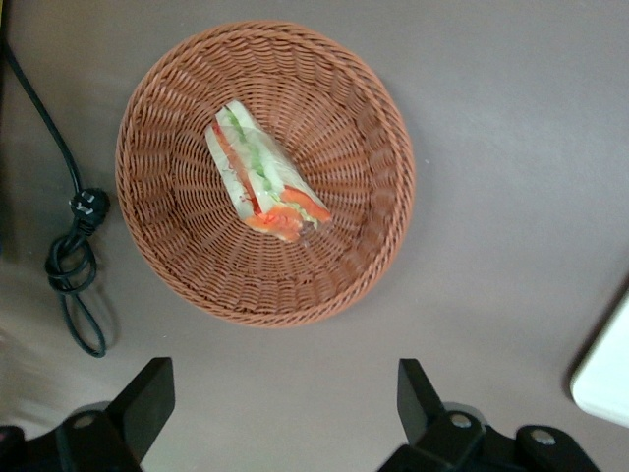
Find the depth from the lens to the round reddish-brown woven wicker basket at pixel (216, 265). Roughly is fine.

roughly 17 in

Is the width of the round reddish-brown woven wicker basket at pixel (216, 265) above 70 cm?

no

